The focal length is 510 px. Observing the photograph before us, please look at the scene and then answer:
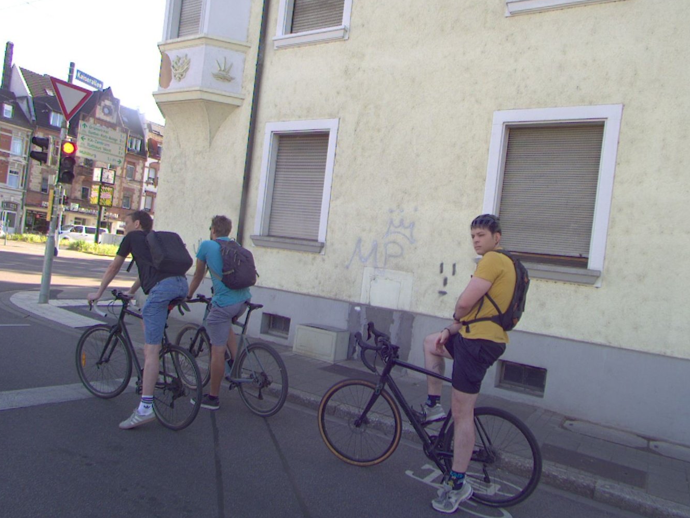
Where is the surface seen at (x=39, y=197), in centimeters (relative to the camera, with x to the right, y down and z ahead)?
(-3324, -645, 5654)

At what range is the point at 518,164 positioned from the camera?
267 inches

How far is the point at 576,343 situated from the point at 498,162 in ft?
7.91

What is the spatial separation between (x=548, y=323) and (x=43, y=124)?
6303cm

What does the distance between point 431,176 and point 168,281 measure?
4.20 m

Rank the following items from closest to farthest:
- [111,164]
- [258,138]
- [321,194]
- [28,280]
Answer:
[321,194]
[258,138]
[111,164]
[28,280]

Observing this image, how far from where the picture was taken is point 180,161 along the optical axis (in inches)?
399

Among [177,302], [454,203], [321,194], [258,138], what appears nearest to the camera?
[177,302]

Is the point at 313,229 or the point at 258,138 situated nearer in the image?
the point at 313,229

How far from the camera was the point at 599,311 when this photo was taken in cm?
599

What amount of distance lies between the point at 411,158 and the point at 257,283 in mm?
3386

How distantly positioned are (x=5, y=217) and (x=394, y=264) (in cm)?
5915

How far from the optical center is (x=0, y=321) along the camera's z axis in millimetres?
8098

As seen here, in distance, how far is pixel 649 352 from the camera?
18.7ft

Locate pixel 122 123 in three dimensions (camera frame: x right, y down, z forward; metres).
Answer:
(-28.49, -16.78, 66.79)

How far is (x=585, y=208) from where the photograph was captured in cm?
628

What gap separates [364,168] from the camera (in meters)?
7.84

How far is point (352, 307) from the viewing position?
773 centimetres

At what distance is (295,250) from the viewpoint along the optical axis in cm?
837

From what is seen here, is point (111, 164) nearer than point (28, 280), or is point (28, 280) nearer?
point (111, 164)

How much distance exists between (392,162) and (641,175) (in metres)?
3.24

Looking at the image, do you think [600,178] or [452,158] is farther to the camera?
[452,158]

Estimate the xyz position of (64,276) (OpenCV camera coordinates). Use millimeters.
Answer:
(-9257, 548, 17107)
